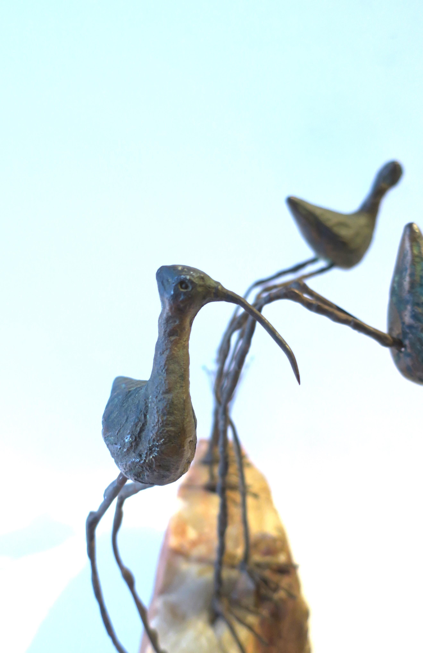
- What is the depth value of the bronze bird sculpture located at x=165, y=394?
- 25.3 centimeters
